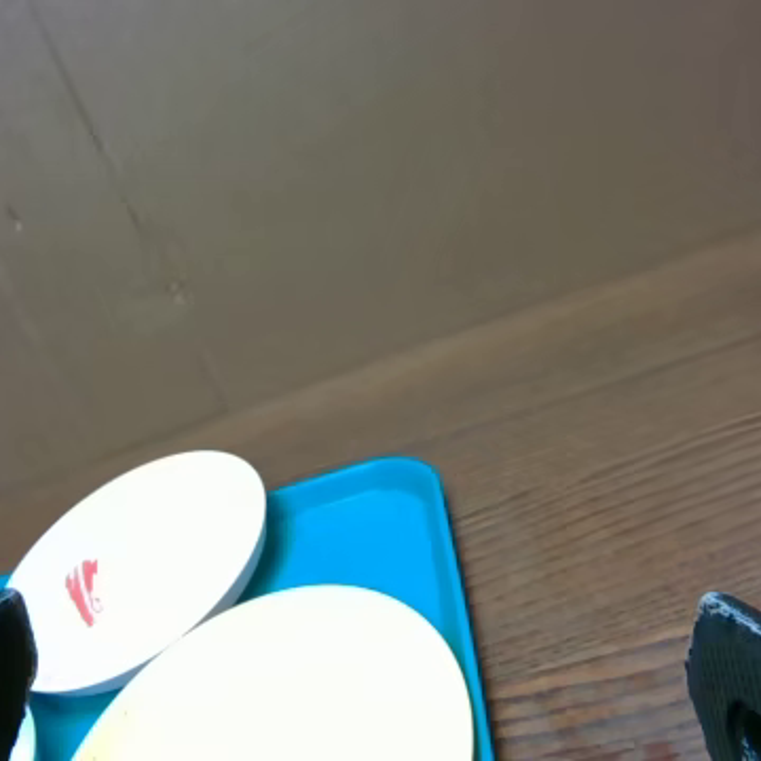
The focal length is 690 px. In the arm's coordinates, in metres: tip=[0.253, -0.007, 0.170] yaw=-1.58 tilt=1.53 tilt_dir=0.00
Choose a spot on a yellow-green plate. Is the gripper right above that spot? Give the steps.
Yellow-green plate: pixel (301, 688)
Where the gripper would land: below the image
Gap right in the image ≈ -0.096 m
Gap up in the image ≈ 0.154 m
Image right, in the arm's axes = (cos(yaw), sin(yaw)) = (cos(-1.58), sin(-1.58)) = (-0.009, -1.000)
Image up, in the arm's axes = (-sin(yaw), cos(yaw)) = (1.000, -0.009)
Move = gap right × image right + gap up × image up = -0.096 × (-0.009, -1.000) + 0.154 × (1.000, -0.009) = (0.155, 0.095) m
Goal = tip + move = (0.253, -0.007) + (0.155, 0.095) = (0.408, 0.088) m
Length of the move = √(0.155² + 0.095²) = 0.182 m
Lined up (within 0.02 m)? 0.182 ≥ 0.02, so no
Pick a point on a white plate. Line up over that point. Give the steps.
White plate: pixel (144, 561)
Where the gripper would land: below the image
Gap right in the image ≈ -0.221 m
Gap up in the image ≈ 0.286 m
Image right, in the arm's axes = (cos(yaw), sin(yaw)) = (cos(-1.58), sin(-1.58)) = (-0.009, -1.000)
Image up, in the arm's axes = (-sin(yaw), cos(yaw)) = (1.000, -0.009)
Move = gap right × image right + gap up × image up = -0.221 × (-0.009, -1.000) + 0.286 × (1.000, -0.009) = (0.288, 0.218) m
Goal = tip + move = (0.253, -0.007) + (0.288, 0.218) = (0.541, 0.211) m
Length of the move = √(0.288² + 0.218²) = 0.361 m
Lined up already (within 0.02 m)? 0.361 ≥ 0.02, so no
